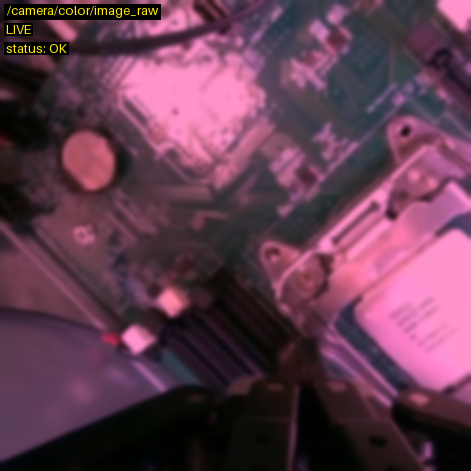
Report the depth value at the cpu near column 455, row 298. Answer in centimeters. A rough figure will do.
It's 14 centimeters away.
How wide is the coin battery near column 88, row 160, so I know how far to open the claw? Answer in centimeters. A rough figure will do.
The coin battery near column 88, row 160: about 2 centimeters.
